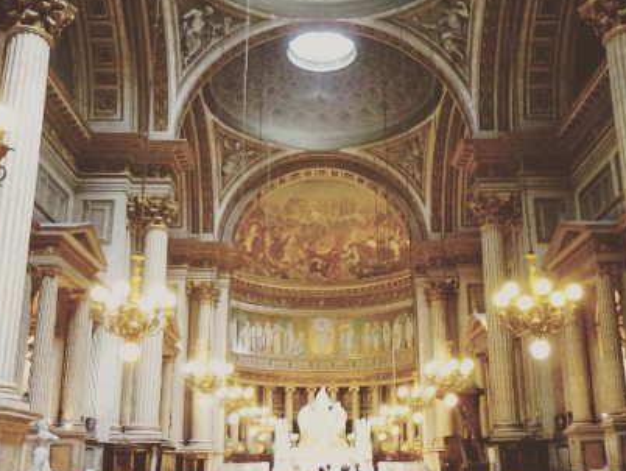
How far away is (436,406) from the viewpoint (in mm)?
28954

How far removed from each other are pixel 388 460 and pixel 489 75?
58.8 feet

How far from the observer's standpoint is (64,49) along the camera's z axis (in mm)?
19147

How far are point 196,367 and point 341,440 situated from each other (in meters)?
13.2

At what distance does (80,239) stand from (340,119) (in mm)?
17946

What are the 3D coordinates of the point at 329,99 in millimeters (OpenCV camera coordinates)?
(755, -6254, 32177)

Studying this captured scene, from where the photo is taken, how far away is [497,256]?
21.6 meters

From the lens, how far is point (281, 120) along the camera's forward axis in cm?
3243

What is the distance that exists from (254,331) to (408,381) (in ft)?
27.7

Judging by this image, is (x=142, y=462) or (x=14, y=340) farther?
(x=142, y=462)

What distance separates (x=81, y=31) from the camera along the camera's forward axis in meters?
19.4

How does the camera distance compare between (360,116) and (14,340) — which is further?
(360,116)

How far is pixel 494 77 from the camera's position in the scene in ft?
71.6

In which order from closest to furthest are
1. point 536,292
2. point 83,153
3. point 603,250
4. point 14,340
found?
point 14,340 → point 536,292 → point 603,250 → point 83,153

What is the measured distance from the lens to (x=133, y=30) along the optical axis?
2036 cm

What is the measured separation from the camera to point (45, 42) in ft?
39.5

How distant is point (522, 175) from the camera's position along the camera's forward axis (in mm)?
20819

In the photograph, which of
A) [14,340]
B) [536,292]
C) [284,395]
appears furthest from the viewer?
[284,395]

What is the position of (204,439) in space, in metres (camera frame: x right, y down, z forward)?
(-4.28, 8.04, 27.72)

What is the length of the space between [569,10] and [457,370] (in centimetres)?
1052

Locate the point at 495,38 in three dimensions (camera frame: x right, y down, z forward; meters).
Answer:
(5.62, -6.04, 21.43)

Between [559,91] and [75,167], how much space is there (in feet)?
46.4

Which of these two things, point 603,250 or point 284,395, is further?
point 284,395
